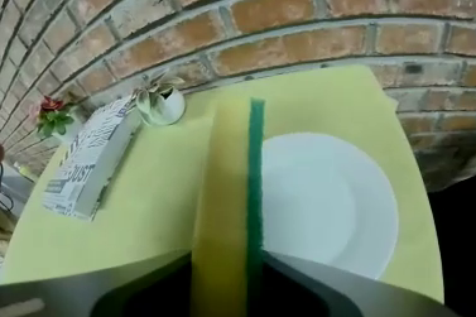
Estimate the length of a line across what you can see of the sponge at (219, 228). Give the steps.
True span ≈ 3.4 cm
Opposite edges: (196, 227), (261, 230)
Apparent span = √((261 - 196)² + (230 - 227)²) = 65 px
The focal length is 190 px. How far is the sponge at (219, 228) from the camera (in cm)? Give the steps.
Depth = focal length · true span / apparent span = 190 · 3.4 / 65 = 9.9 cm
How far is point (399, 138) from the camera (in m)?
0.154
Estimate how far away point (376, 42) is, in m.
0.199
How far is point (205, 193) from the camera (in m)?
0.102
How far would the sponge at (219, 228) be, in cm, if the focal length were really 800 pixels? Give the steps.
Depth = focal length · true span / apparent span = 800 · 3.4 / 65 = 41.8 cm
